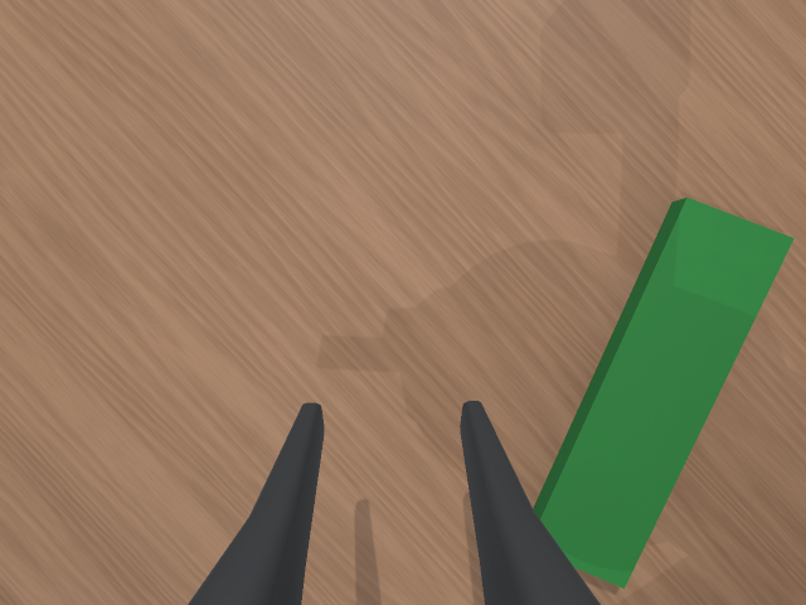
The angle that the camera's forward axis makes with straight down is 6 deg.
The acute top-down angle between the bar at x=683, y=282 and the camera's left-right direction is 68 deg.
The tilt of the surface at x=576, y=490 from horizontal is 0 deg.
